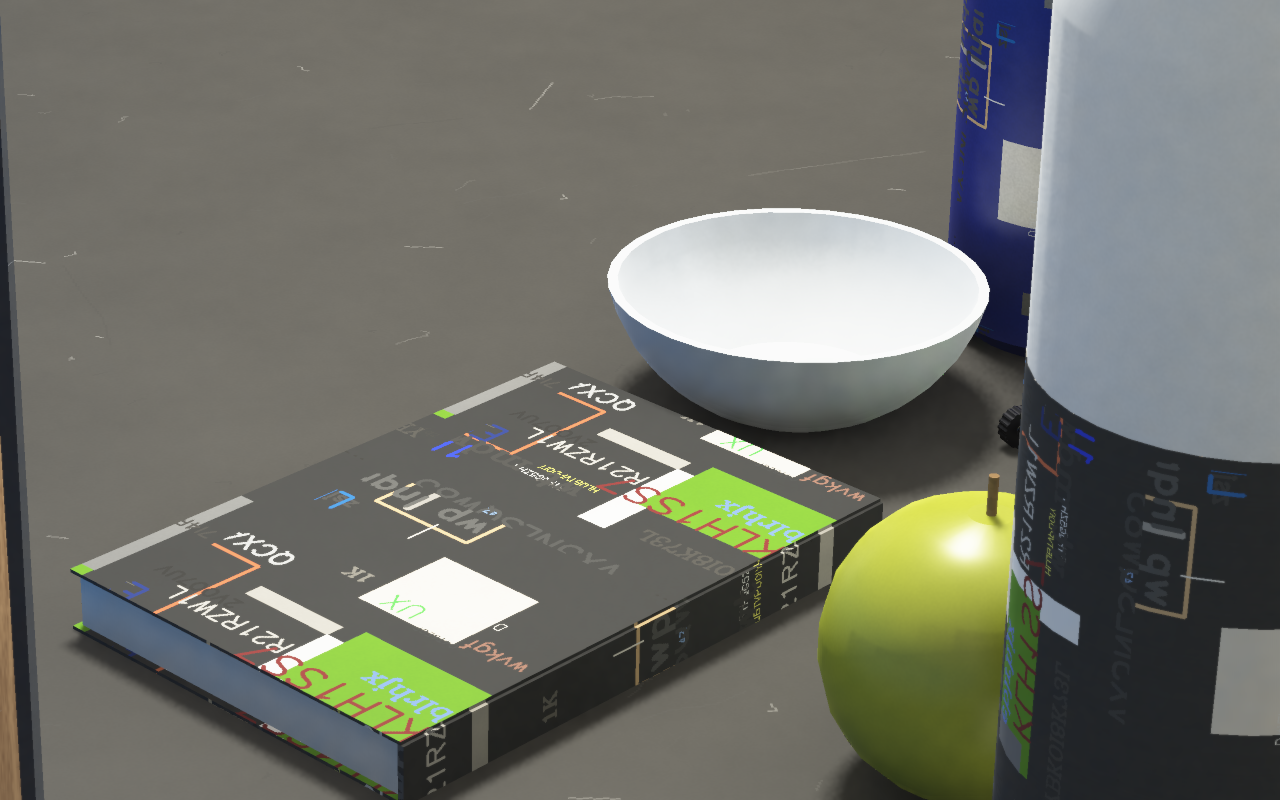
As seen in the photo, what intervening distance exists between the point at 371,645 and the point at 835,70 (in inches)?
19.03

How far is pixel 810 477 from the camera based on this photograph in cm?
100.0

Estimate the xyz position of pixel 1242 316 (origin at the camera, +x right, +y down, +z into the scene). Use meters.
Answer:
(0.114, -0.016, 0.693)

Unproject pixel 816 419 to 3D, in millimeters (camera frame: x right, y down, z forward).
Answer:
(50, 6, 1044)

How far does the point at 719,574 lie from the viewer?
0.948 metres

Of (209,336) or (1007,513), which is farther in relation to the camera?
(209,336)

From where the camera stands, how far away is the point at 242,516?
97.1 cm

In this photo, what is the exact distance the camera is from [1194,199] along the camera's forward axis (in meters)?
0.686

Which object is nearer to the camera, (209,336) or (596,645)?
(596,645)

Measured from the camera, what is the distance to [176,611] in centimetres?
92.4

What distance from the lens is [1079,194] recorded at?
2.318 ft

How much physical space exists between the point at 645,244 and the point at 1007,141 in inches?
4.41

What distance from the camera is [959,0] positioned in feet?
4.625

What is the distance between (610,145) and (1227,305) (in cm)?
59.0

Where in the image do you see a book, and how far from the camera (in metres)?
(473, 576), 0.944 metres

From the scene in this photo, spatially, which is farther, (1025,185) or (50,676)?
(1025,185)

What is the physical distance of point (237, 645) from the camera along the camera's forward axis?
90.9 centimetres

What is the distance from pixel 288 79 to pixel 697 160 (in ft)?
0.530
